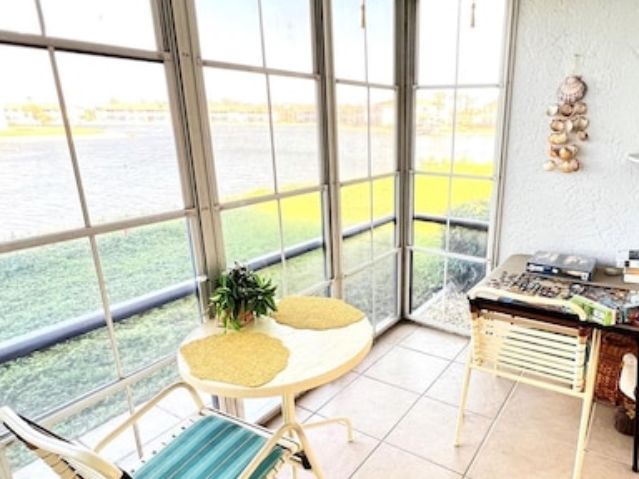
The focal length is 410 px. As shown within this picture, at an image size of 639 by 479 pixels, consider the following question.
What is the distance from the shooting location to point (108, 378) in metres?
1.71

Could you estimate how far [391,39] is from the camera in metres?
2.77

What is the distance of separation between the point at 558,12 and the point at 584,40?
0.23m

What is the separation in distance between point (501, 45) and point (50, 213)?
243 centimetres

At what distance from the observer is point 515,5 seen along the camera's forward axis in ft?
7.53

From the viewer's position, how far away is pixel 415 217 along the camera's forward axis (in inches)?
122

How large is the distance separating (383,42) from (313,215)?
4.18 ft

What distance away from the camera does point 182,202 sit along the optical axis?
5.97ft

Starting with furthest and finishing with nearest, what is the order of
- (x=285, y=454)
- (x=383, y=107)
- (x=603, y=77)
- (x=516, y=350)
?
(x=383, y=107), (x=603, y=77), (x=516, y=350), (x=285, y=454)

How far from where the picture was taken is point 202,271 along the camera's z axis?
1914 mm

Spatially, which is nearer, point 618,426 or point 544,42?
point 618,426

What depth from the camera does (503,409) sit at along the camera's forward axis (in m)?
2.16

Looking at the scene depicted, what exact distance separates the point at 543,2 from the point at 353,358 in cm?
225

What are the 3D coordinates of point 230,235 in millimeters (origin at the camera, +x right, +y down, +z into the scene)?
(-374, -12, 2016)

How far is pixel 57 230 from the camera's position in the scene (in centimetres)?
152

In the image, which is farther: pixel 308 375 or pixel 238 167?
pixel 238 167

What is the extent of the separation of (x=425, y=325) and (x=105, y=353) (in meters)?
2.26

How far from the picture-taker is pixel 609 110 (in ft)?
6.77

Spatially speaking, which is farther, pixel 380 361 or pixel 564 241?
pixel 380 361

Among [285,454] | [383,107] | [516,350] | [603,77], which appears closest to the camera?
[285,454]

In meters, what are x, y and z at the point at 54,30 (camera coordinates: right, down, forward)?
(-0.77, -0.63, 1.47)

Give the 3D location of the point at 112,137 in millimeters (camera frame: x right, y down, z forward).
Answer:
(-678, -346, 1615)

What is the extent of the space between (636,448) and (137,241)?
2.31 meters
